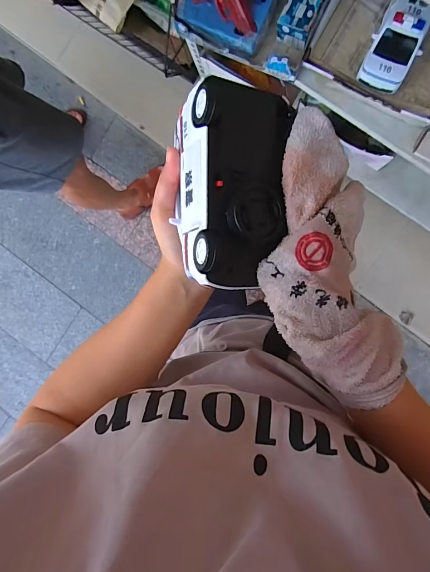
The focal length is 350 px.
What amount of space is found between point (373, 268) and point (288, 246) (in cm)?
93.7

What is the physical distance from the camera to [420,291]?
1068 millimetres

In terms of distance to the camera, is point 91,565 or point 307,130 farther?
point 307,130

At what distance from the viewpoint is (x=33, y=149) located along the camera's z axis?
0.702m

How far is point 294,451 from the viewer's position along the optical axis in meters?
0.223

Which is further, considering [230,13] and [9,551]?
[230,13]

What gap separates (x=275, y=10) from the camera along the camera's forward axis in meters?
0.659

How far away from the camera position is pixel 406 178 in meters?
0.947

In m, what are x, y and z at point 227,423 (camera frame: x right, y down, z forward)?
(0.008, 0.089, 0.229)

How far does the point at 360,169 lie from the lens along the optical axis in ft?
3.276

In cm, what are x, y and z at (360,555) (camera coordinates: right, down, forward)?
(7.0, 13.0, 17.1)

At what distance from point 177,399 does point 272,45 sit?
71.8cm

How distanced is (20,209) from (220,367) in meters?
1.421

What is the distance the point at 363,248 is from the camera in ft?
3.463

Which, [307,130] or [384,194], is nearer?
[307,130]

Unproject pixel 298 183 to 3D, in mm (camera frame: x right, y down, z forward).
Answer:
(58, -71, 244)

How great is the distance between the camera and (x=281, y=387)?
1.091ft

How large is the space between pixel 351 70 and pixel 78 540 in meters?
0.788

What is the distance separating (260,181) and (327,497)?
0.212 m

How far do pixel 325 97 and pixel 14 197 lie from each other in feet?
4.158

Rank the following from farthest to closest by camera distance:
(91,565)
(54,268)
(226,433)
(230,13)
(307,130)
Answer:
(54,268) > (230,13) > (307,130) > (226,433) > (91,565)

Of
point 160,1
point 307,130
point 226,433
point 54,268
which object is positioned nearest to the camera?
point 226,433

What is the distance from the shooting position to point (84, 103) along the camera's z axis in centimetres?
134.9
